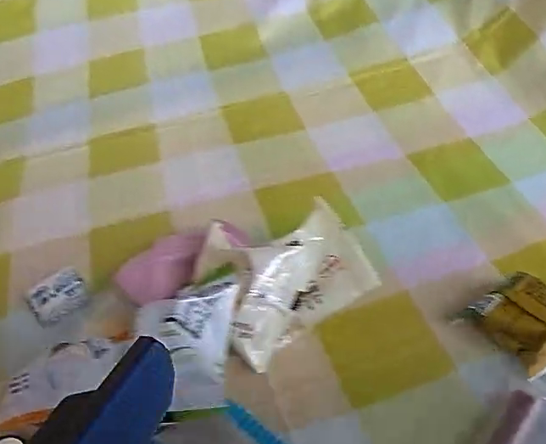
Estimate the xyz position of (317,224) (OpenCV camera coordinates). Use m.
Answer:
(0.023, 0.001, 0.273)

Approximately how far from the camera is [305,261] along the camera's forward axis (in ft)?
0.802

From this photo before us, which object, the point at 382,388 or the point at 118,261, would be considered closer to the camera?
the point at 382,388

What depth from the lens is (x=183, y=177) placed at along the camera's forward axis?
364 millimetres

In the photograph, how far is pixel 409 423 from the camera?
0.730 feet

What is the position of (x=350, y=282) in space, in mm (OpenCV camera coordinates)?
(36, 28, 244)

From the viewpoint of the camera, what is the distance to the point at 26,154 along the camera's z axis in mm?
400

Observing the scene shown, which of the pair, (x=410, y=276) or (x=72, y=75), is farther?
(x=72, y=75)

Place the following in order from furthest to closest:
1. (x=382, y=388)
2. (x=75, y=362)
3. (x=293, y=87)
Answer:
(x=293, y=87) > (x=382, y=388) > (x=75, y=362)

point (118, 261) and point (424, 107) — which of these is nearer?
point (118, 261)

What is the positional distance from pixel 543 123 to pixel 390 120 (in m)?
0.126

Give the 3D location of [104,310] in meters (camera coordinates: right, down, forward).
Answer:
(-0.089, 0.045, 0.260)

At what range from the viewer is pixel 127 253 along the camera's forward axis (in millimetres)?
315

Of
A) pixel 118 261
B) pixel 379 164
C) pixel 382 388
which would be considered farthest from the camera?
pixel 379 164

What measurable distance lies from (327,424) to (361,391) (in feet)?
0.079

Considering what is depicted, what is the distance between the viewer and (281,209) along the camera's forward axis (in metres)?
0.334

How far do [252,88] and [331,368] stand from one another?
0.889ft

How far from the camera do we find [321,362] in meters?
0.251

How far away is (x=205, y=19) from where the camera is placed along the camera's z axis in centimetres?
50.4

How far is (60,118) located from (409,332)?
34.3 centimetres

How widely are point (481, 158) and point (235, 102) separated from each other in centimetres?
20.5

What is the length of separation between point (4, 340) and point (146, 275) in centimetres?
10.0

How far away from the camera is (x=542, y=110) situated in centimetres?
37.7
